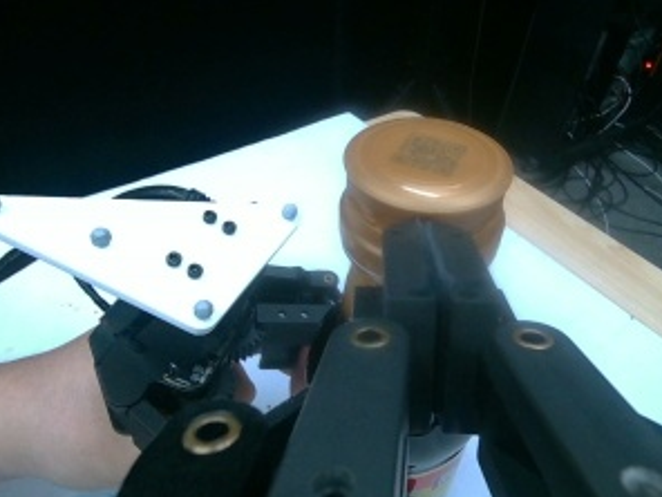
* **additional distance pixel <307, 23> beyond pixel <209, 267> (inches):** 35.3
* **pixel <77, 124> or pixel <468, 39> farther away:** pixel <468, 39>
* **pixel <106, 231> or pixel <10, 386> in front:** pixel <106, 231>
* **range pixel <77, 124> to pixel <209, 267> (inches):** 33.4
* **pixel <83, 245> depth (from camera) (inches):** 5.7
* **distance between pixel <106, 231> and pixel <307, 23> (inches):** 40.3
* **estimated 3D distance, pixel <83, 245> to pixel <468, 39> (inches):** 56.0
